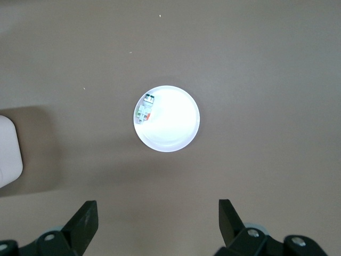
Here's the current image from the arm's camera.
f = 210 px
Up/down to aim the jaws at the pink plate near <173, 128> (camera frame) ... up
measured depth of the pink plate near <173, 128> ... 58.9 cm
lateral correction for the pink plate near <173, 128> ... 2.0 cm right
